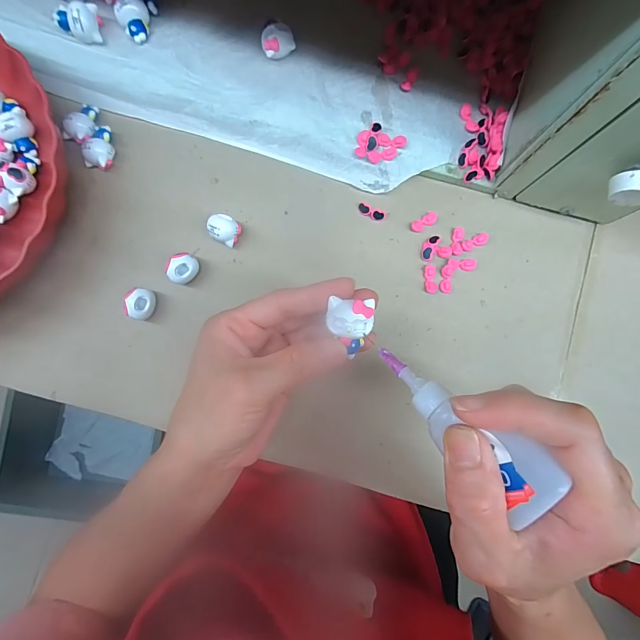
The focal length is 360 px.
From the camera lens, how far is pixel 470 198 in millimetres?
316

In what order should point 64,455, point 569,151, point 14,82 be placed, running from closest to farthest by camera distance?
point 569,151, point 14,82, point 64,455

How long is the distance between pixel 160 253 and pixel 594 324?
0.380 metres

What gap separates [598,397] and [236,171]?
1.211 feet

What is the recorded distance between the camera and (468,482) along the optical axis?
5.36 inches

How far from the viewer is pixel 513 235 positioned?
0.315 meters

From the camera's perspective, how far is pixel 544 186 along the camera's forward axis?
0.284m

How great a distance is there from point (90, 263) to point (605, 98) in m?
0.372

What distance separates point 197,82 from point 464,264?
0.273 m

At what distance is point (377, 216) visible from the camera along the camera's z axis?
0.310 m

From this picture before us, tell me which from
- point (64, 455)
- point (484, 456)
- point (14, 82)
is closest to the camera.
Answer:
point (484, 456)

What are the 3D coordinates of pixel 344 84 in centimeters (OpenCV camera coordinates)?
(2.1, -20.0, 30.4)

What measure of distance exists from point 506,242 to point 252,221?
22.3 centimetres

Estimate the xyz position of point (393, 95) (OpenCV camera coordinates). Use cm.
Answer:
(6.3, -19.0, 30.3)

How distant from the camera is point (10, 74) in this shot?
291 mm

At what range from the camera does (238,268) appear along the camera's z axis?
1.008ft

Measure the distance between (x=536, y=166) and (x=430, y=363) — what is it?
16.8 cm

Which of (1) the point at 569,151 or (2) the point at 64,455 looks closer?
(1) the point at 569,151

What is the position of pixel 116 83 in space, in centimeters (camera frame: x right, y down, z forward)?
(-17.2, -20.0, 30.3)

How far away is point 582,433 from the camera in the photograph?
126mm

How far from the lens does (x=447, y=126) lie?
30.1 centimetres

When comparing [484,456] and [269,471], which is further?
[269,471]

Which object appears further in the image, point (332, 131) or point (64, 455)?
point (64, 455)
